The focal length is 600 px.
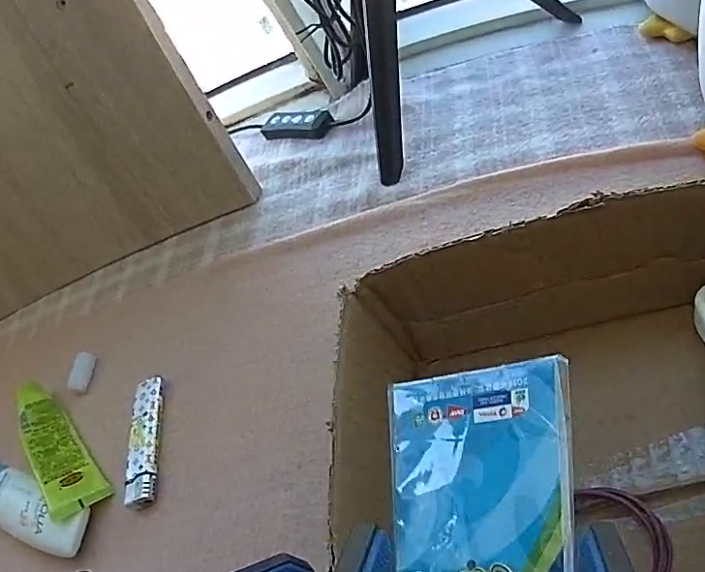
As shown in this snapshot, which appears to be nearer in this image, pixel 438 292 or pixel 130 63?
pixel 438 292

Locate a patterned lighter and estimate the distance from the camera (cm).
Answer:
(145, 441), 33.3 cm

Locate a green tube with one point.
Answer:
(58, 441)

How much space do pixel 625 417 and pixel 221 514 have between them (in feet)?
0.660

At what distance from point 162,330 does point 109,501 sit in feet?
0.401

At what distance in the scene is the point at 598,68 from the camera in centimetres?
35.9

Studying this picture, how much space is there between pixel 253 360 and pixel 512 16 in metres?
0.319

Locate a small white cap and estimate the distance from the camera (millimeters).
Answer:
[82,374], 416 millimeters

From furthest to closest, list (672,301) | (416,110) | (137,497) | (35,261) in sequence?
(35,261) → (416,110) → (137,497) → (672,301)

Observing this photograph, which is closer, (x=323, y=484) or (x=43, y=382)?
(x=323, y=484)

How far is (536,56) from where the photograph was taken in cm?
39.7

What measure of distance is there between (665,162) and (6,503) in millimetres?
466

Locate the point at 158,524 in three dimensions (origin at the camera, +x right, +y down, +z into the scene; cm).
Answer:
(-11.4, 12.6, 30.5)

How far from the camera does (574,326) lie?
0.793 ft

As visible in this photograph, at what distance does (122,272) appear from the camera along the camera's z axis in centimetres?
48.8

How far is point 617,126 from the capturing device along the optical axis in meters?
0.318

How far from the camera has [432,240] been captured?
0.324 m

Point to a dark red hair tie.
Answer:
[655,534]

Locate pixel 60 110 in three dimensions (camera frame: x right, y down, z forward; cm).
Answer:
(-22.5, -13.8, 40.6)

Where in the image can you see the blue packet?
(479, 538)

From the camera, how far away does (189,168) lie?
42.7cm

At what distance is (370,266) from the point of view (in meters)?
0.335
